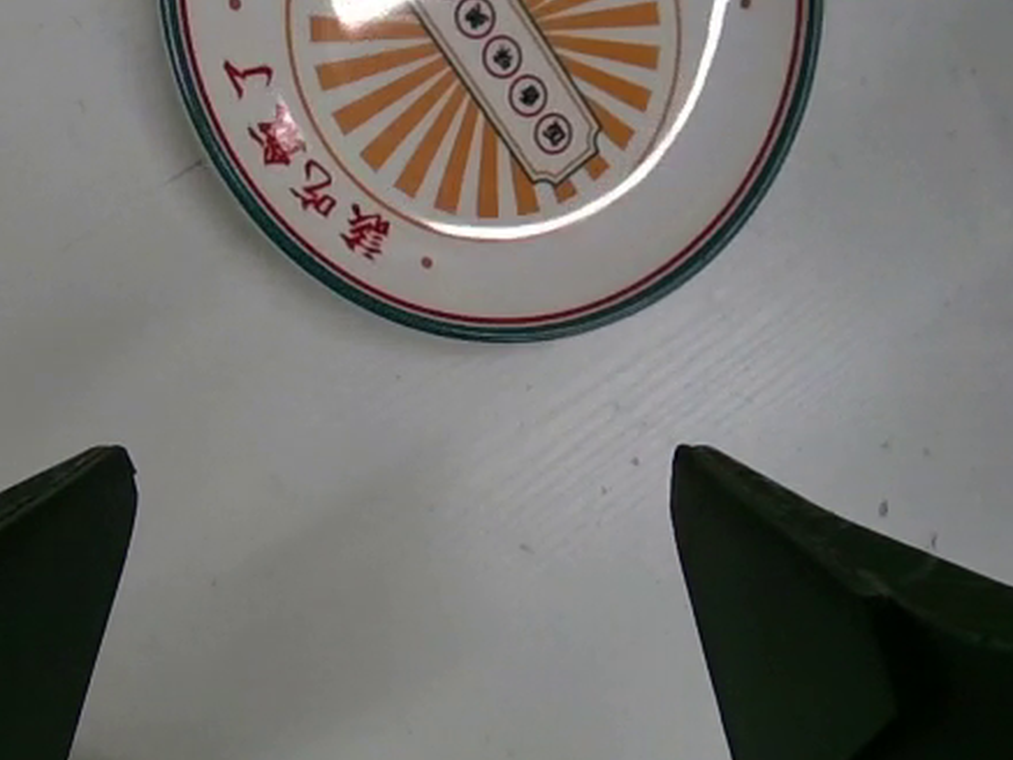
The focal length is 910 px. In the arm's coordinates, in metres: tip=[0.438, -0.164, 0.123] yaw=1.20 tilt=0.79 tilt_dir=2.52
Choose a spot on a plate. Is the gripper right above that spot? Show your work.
Plate: pixel (494, 42)
Where the gripper would land: (315, 379)
Gap right in the picture ≈ 0.048 m
Gap up in the picture ≈ 0.091 m
Picture right, in the arm's axes = (cos(yaw), sin(yaw)) = (cos(1.20), sin(1.20)) = (0.362, 0.932)
Picture up, in the arm's axes = (-sin(yaw), cos(yaw)) = (-0.932, 0.362)
Move = gap right × picture right + gap up × picture up = 0.048 × (0.362, 0.932) + 0.091 × (-0.932, 0.362) = (-0.067, 0.078) m
Goal = tip + move = (0.438, -0.164) + (-0.067, 0.078) = (0.371, -0.086) m
Distance to move = √((-0.067)² + 0.078²) = 0.103 m
Lined up (within 0.02 m)? 0.103 ≥ 0.02, so no
